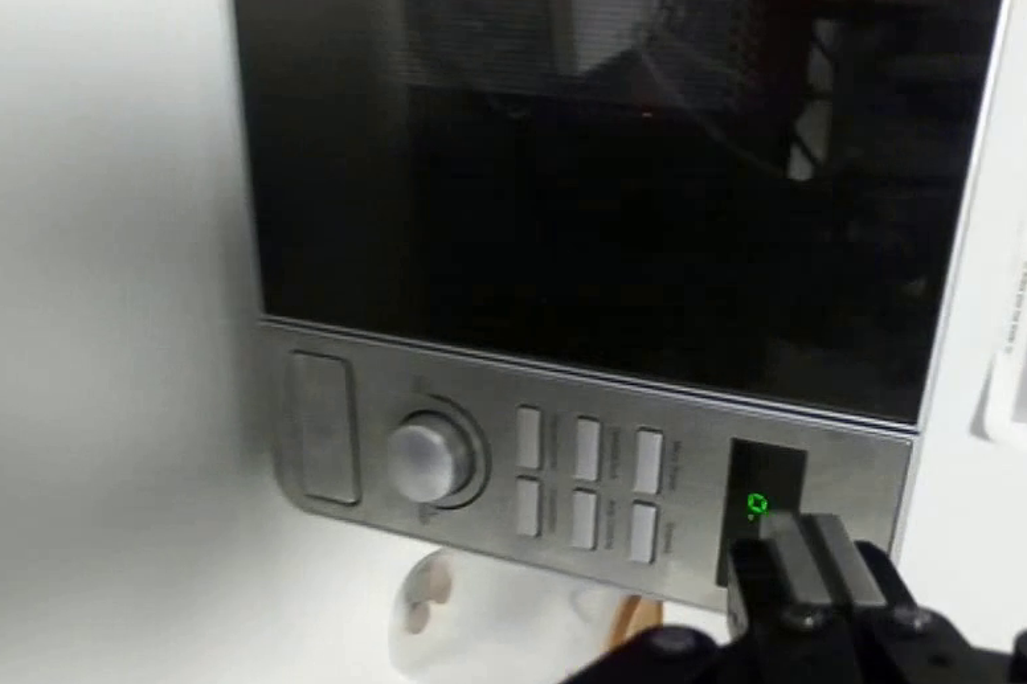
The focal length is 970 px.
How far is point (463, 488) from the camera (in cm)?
33.8
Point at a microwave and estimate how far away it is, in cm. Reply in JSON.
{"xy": [609, 188], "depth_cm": 28.5}
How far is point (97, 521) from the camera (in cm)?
33.5
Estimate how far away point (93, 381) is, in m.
0.321
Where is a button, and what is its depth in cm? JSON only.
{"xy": [585, 499], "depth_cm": 32.2}
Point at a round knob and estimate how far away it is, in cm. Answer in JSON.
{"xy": [433, 455], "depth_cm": 33.0}
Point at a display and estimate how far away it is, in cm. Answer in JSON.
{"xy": [768, 466], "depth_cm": 29.5}
